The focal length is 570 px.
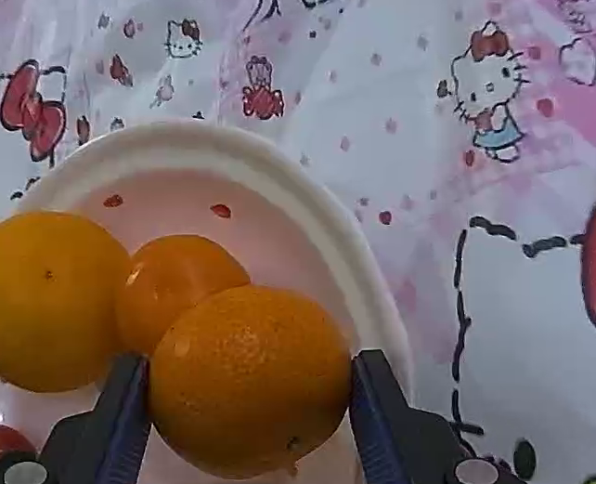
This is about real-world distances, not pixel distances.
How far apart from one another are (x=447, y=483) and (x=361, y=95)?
125 mm

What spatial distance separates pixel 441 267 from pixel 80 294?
0.359 ft

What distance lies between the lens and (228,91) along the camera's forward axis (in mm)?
197

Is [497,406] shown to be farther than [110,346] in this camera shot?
No

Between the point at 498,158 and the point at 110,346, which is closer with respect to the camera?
the point at 498,158

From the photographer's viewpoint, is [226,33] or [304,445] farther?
[226,33]

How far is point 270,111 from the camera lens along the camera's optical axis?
0.188 meters

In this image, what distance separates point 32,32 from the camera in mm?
265

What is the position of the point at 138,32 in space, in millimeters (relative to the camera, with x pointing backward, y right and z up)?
(-219, -65, 86)

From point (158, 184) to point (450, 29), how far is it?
0.111 m

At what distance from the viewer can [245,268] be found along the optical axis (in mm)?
181

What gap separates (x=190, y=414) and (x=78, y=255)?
0.302 ft

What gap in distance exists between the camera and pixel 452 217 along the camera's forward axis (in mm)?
145

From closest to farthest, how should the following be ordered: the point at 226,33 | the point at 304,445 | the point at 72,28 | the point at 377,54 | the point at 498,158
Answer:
the point at 304,445 → the point at 498,158 → the point at 377,54 → the point at 226,33 → the point at 72,28

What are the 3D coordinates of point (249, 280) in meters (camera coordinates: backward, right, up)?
(-0.174, -0.015, -0.012)

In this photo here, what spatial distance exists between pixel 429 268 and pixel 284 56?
0.294 feet

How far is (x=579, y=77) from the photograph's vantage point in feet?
0.430

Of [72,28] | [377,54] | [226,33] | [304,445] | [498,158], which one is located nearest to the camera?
[304,445]

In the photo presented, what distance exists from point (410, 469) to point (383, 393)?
0.020 meters

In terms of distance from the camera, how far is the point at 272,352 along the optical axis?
10.6cm

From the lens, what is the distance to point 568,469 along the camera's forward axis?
11.4 centimetres

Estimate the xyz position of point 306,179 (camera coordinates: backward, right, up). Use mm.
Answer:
(-155, 2, 17)

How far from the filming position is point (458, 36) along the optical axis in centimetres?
15.3
